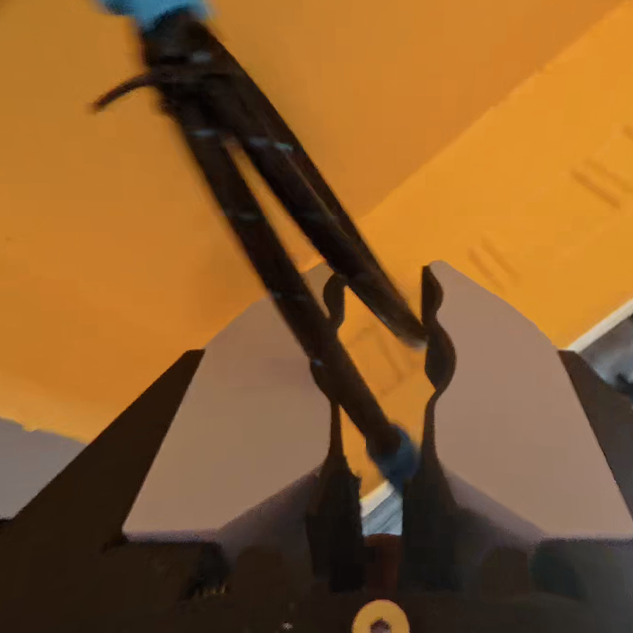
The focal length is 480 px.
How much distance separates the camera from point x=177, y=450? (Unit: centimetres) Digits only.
7.9
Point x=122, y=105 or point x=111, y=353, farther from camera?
point x=111, y=353
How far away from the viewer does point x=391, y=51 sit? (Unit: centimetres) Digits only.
16.6
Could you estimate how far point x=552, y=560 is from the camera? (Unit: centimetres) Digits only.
6.0
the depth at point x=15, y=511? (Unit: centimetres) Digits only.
27.8
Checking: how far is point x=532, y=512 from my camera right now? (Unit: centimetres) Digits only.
6.3
